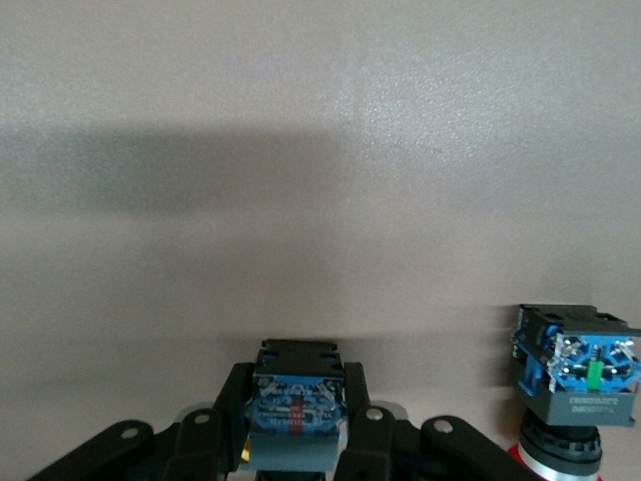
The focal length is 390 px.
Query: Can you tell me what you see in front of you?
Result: I see a plain greyish surface with two electrical switch-like parts near the bottom, one between my black gripper fingers and another standing at the right.
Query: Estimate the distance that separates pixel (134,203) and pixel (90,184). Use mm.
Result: 17
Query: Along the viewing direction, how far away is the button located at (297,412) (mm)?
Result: 138
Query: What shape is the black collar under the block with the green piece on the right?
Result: Cylindrical
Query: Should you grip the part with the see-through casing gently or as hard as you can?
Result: Gently
